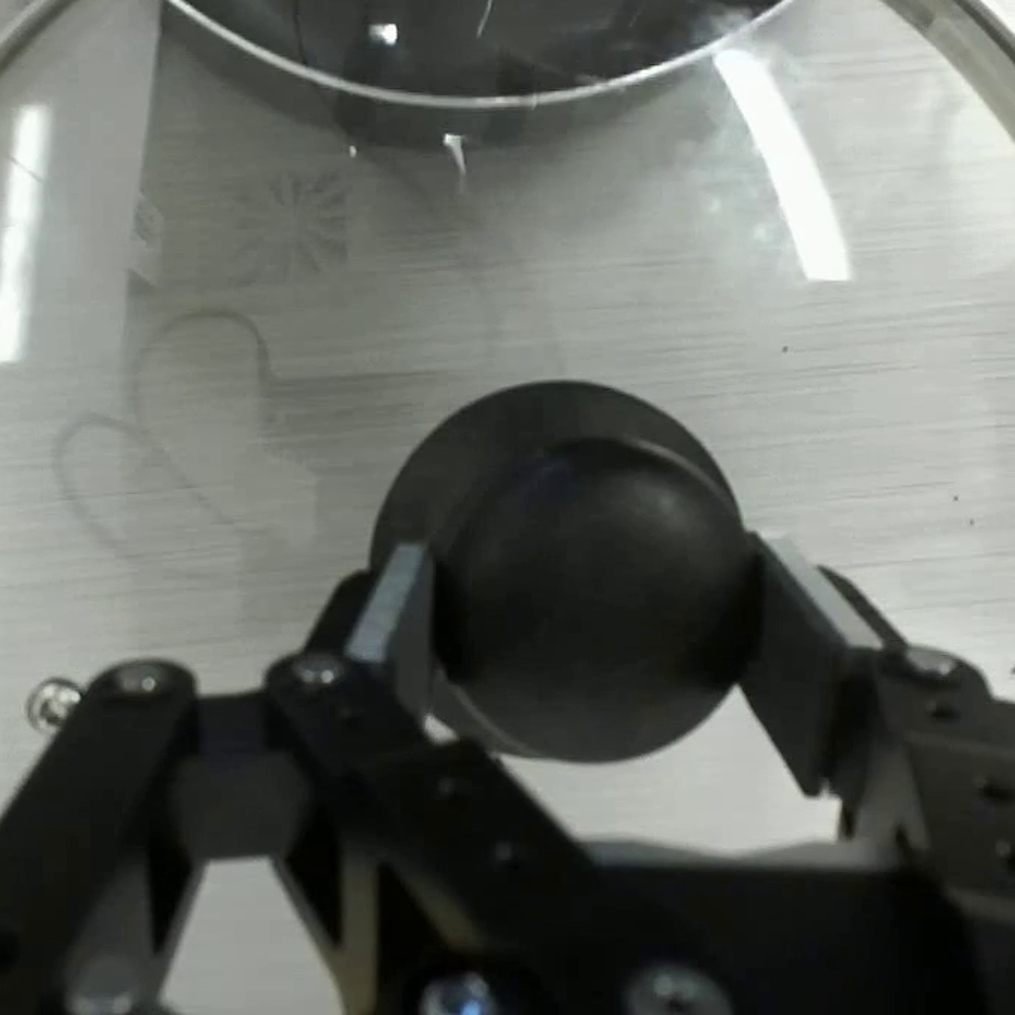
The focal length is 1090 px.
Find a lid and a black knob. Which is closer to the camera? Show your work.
Lid: at (756, 273), depth ≈ 36.8 cm
Black knob: at (564, 499), depth ≈ 15.4 cm
Comparison: 15.4 < 36.8
Answer: black knob
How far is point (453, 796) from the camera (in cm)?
9.2
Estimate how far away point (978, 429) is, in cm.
37.7
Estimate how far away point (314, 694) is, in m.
0.116
